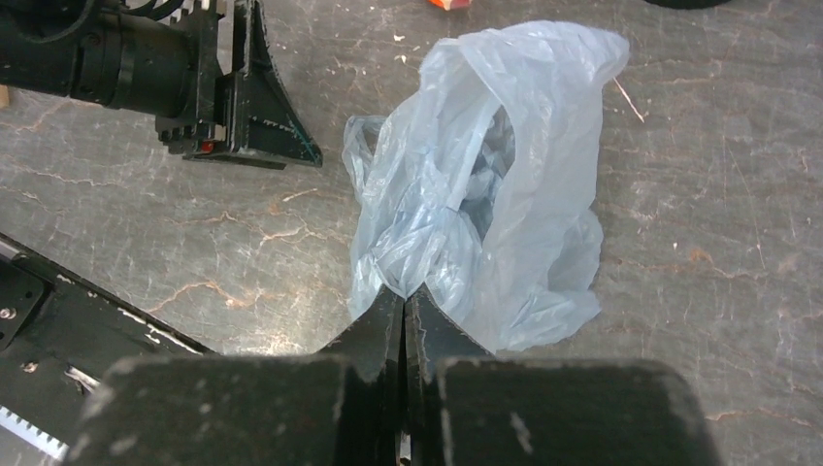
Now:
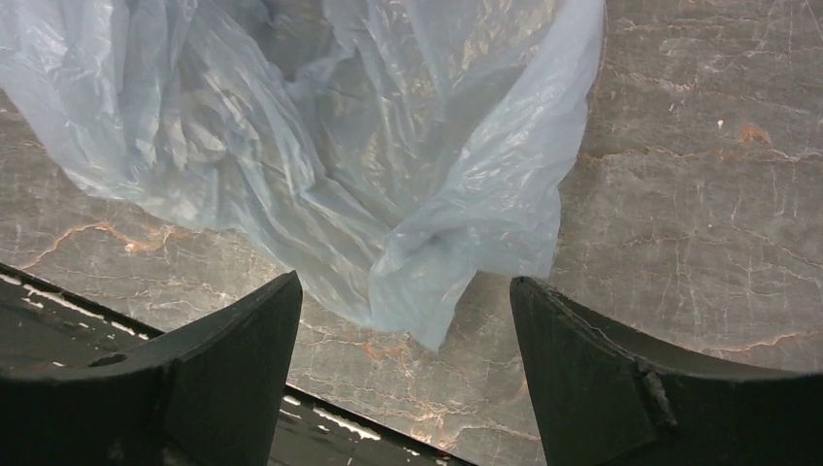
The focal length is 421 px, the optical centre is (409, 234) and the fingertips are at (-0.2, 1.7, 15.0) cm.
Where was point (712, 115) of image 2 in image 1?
[669, 238]
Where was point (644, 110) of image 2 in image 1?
[619, 231]
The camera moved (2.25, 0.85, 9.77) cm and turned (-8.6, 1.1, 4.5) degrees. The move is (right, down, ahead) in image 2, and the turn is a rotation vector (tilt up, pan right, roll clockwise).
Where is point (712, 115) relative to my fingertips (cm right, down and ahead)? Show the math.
In image 1: (669, 238)
Lens distortion: small
Corrected for the turn = (669, 238) rotated by (8.6, -1.1, -4.5) degrees = (658, 155)
Disparity in x = 658 - 712 = -54 px
Pixels from centre = 658 - 409 = 249 px
Depth = (focal length * move right - pixels from centre * move ahead) / disparity = (421 * 2.25 - 249 * 9.77) / (-54) = (947.25 - 2432.73) / (-54) = -1485.48 / (-54) = 27.5 cm
Right of the camera: about 20.1 cm
Down from the camera: about -7.9 cm
Offset = (right, down, depth) - fingertips = (20.1, -7.9, 27.5) - (-0.2, 1.7, 15.0) = (20.3, -9.6, 12.5) cm
Between the fingers? no
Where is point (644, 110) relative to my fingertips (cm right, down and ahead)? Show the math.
In image 1: (619, 231)
Lens distortion: small
Corrected for the turn = (619, 231) rotated by (8.6, -1.1, -4.5) degrees = (609, 151)
Disparity in y = 151 - 110 = 41 px
Pixels from centre = 151 - 234 = -83 px
Depth = (focal length * move down - pixels from centre * move ahead) / disparity = (421 * 0.85 - (-83) * 9.77) / 41 = (357.85 - (-810.91)) / 41 = 1168.76 / 41 = 28.5 cm
Right of the camera: about 16.1 cm
Down from the camera: about -8.5 cm
Offset = (right, down, depth) - fingertips = (16.1, -8.5, 28.5) - (-0.2, 1.7, 15.0) = (16.3, -10.2, 13.5) cm
Between the fingers? no
